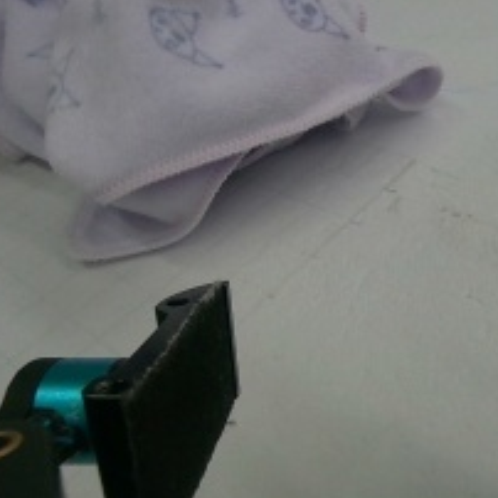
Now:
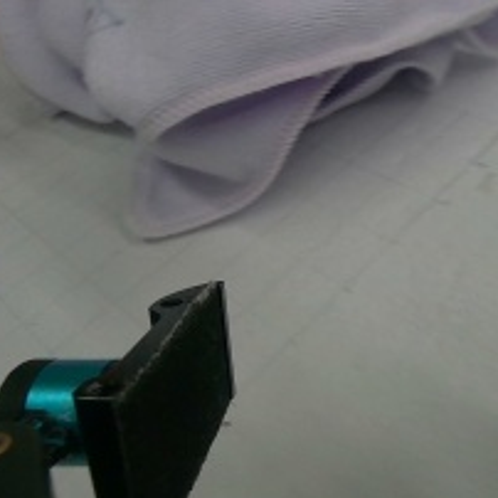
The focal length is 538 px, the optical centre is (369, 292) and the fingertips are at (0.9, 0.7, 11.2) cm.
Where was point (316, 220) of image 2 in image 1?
[245, 243]
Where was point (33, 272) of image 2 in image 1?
out of view
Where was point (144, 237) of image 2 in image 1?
[95, 263]
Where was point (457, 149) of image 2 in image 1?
[372, 178]
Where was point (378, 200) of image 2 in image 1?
[301, 223]
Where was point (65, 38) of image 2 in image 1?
[28, 98]
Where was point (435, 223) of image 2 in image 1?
[349, 239]
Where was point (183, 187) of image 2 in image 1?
[126, 222]
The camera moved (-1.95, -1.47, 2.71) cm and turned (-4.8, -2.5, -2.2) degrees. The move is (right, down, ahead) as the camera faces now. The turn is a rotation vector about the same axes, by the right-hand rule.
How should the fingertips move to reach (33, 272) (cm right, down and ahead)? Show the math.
Match in image 1: out of view, so can't triangulate
Depth ≈ 18.8 cm
Right of the camera = (x - centre x) * depth / focal length = (33 - 369) * 18.8 / 538 = -11.7 cm
Down from the camera = (y - centre y) * depth / focal length = (272 - 292) * 18.8 / 538 = -0.7 cm
Offset = (right, down, depth) - fingertips = (-11.7, -0.7, 18.8) - (0.9, 0.7, 11.2) = (-12.6, -1.4, 7.6) cm
Would closing now pinch that exact spot? no
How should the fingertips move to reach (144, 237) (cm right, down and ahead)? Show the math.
Match in image 1: (95, 263)
Lens distortion: small
Corrected for the turn = (95, 263) rotated by (4.8, 2.5, 2.2) degrees = (124, 209)
Disparity in y = 209 - 237 = -28 px
Pixels from centre = 209 - 292 = -83 px
Depth = (focal length * move down - pixels from centre * move ahead) / disparity = (538 * (-1.47) - (-83) * 2.71) / (-28) = (-790.86 - (-224.93)) / (-28) = -565.93 / (-28) = 20.2 cm
Right of the camera = (x - centre x) * depth / focal length = (144 - 369) * 20.2 / 538 = -8.4 cm
Down from the camera = (y - centre y) * depth / focal length = (237 - 292) * 20.2 / 538 = -2.1 cm
Offset = (right, down, depth) - fingertips = (-8.4, -2.1, 20.2) - (0.9, 0.7, 11.2) = (-9.3, -2.8, 9.0) cm
Would closing now pinch that exact spot? no
